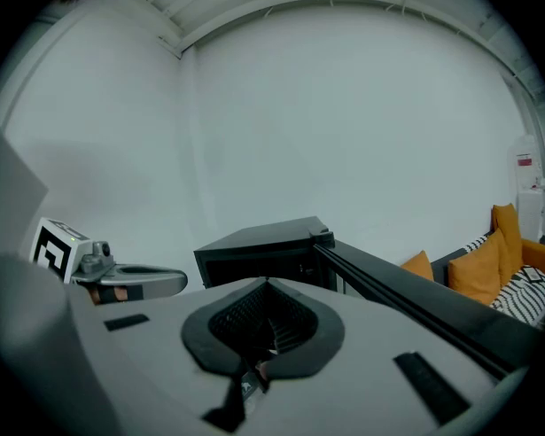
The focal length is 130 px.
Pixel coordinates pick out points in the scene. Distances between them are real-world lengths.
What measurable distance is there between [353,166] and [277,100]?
499 millimetres

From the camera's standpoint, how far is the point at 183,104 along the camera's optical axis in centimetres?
64.3

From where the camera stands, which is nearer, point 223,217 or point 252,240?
point 252,240

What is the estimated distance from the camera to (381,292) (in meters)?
0.09

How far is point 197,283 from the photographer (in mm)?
685

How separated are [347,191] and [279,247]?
17.81 inches

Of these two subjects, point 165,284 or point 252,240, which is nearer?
point 165,284

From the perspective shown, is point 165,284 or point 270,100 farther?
point 270,100

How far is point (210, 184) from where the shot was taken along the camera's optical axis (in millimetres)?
697

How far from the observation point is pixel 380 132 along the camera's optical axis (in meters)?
0.47

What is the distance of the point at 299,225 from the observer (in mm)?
456

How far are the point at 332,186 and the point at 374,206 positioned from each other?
0.22 m

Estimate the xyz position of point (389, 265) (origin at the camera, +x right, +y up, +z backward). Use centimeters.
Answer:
(12.7, -5.1, -11.4)

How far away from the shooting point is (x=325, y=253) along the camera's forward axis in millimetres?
204

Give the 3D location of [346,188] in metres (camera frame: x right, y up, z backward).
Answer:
(0.333, 0.134, -0.556)

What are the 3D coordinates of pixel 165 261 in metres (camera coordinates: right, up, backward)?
(-0.528, -0.219, -0.536)

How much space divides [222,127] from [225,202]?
1.413ft

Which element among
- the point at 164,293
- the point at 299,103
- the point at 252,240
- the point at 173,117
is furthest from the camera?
the point at 173,117

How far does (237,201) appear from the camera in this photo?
2.231ft

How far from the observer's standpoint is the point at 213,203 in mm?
710

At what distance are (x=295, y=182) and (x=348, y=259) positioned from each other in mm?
497

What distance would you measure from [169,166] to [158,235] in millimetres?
400

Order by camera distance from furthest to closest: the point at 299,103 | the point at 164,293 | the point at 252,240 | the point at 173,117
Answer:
the point at 173,117
the point at 299,103
the point at 252,240
the point at 164,293
